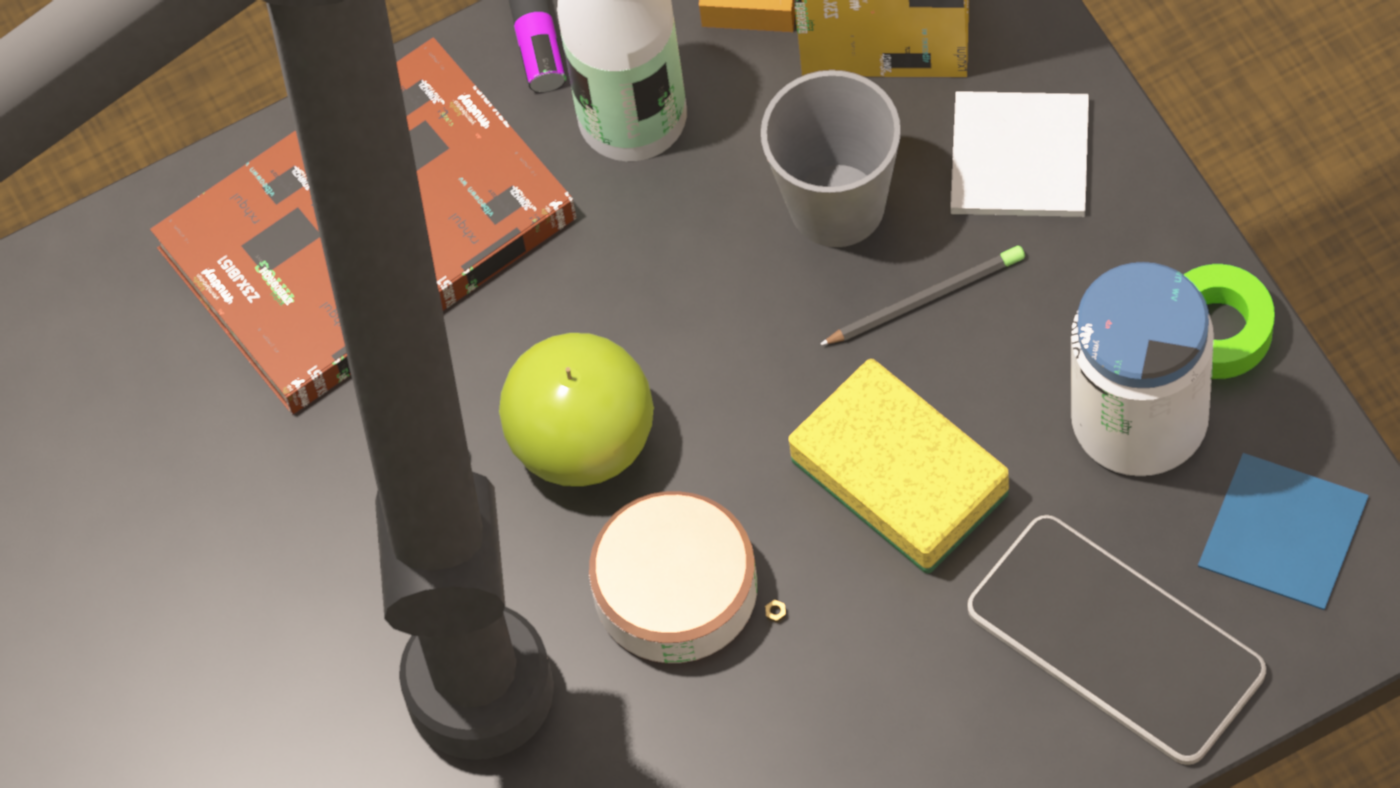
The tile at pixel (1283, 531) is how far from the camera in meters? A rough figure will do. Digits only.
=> 2.4
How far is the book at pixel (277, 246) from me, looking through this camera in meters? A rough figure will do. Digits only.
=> 2.5
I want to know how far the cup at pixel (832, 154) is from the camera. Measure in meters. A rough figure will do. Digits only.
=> 2.5
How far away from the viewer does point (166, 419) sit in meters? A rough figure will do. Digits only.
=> 2.5
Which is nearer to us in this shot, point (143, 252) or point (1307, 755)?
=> point (143, 252)
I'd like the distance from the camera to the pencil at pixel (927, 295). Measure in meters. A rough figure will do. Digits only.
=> 2.5
